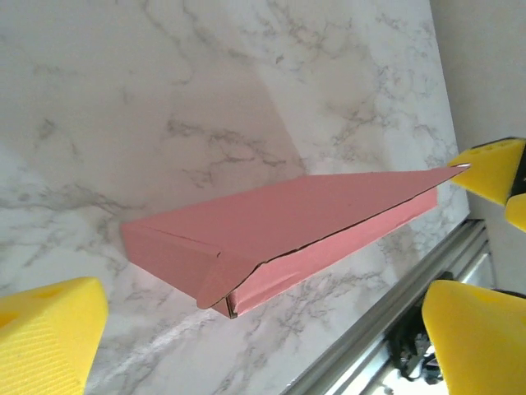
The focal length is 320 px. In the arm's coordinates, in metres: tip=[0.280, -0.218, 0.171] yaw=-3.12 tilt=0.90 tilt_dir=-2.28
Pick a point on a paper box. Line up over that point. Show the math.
Paper box: at (233, 251)
Where the gripper would land: (224, 286)
Gap right in the image: about 0.009 m
Gap up in the image: about 0.011 m
Image right, in the arm's axes = (cos(yaw), sin(yaw)) = (cos(-3.12), sin(-3.12)) = (-1.000, -0.022)
Image up, in the arm's axes = (-sin(yaw), cos(yaw)) = (0.022, -1.000)
Move = gap right * image right + gap up * image up = 0.009 * (-1.000, -0.022) + 0.011 * (0.022, -1.000) = (-0.009, -0.011) m
Target = tip + move = (0.280, -0.218) + (-0.009, -0.011) = (0.271, -0.229) m
Length of the move = sqrt((-0.009)^2 + (-0.011)^2) = 0.014 m
Lined up to begin with (within 0.02 m)? 0.014 < 0.02, so yes
